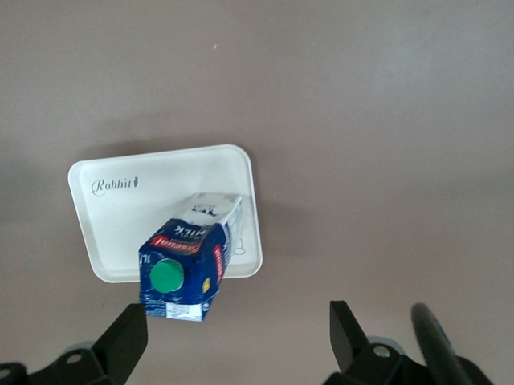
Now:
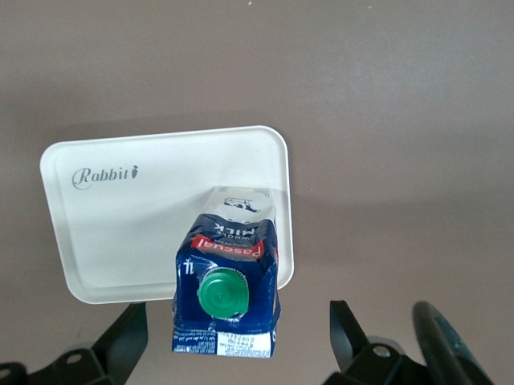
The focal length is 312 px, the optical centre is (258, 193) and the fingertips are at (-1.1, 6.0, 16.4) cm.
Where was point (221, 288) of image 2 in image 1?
[163, 273]
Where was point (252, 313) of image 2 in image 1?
[186, 290]
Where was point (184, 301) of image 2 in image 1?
[143, 281]
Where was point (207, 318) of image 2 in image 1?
[158, 293]
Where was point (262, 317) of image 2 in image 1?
[193, 293]
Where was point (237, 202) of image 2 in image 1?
[203, 208]
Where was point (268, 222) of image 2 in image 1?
[217, 225]
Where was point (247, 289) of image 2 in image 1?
[182, 274]
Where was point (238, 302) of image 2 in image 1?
[174, 283]
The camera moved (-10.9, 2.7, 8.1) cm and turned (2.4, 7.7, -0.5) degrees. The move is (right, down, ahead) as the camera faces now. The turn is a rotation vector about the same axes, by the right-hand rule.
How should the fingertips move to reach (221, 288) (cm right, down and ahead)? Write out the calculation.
Same point in image 1: (163, 273)
Lens distortion: small
Without the rotation = (163, 273) rotated by (-2.4, -7.7, 0.5) degrees = (113, 291)
Parallax in x = 113 − 221 = -108 px
Pixels from centre = 113 − 258 = -145 px
Depth = (focal length × move right − pixels from centre × move ahead) ÷ parallax = (312 × (-10.9) − (-145) × 8.1) ÷ (-108) = (-3400.8 − (-1174.5)) ÷ (-108) = -2226.3 ÷ (-108) = 20.6 cm
Right of the camera = (x − centre x) × depth ÷ focal length = (221 − 258) × 20.6 ÷ 312 = -2.4 cm
Down from the camera = (y − centre y) × depth ÷ focal length = (288 − 193) × 20.6 ÷ 312 = 6.3 cm
Offset = (right, down, depth) − fingertips = (-2.4, 6.3, 20.6) − (-1.1, 6.0, 16.4) = (-1.3, 0.3, 4.2) cm
Would closing now pinch that exact spot? no
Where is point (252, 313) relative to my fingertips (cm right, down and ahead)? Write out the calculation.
Same point in image 1: (186, 290)
Lens distortion: small
Without the rotation = (186, 290) rotated by (-2.4, -7.7, 0.5) degrees = (138, 308)
Parallax in x = 138 − 252 = -114 px
Pixels from centre = 138 − 258 = -120 px
Depth = (focal length × move right − pixels from centre × move ahead) ÷ parallax = (312 × (-10.9) − (-120) × 8.1) ÷ (-114) = (-3400.8 − (-972)) ÷ (-114) = -2428.8 ÷ (-114) = 21.3 cm
Right of the camera = (x − centre x) × depth ÷ focal length = (252 − 258) × 21.3 ÷ 312 = -0.4 cm
Down from the camera = (y − centre y) × depth ÷ focal length = (313 − 193) × 21.3 ÷ 312 = 8.2 cm
Offset = (right, down, depth) − fingertips = (-0.4, 8.2, 21.3) − (-1.1, 6.0, 16.4) = (0.7, 2.2, 4.9) cm
Would closing now pinch that exact spot? no
